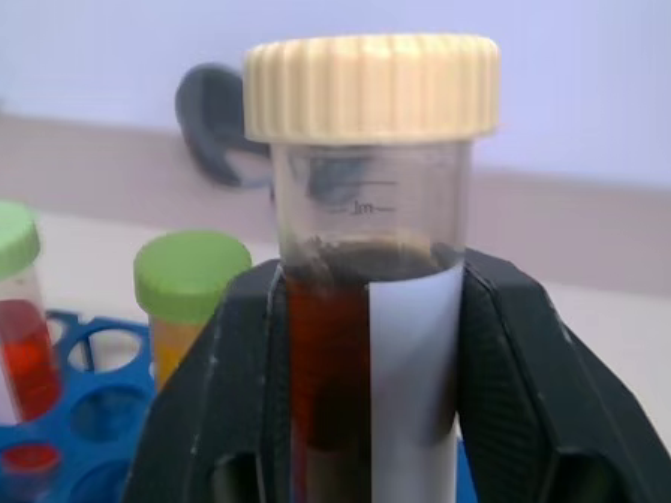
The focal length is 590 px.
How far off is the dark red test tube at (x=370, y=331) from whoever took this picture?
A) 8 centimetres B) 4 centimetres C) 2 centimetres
A
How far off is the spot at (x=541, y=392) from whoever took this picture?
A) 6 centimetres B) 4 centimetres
A
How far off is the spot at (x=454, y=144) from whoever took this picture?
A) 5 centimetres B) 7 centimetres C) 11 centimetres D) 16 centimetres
B
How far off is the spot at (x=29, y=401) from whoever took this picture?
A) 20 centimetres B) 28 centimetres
A
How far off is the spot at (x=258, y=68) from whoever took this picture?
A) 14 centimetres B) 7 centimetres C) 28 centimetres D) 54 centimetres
B
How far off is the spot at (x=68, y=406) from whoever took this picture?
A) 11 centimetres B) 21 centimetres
B
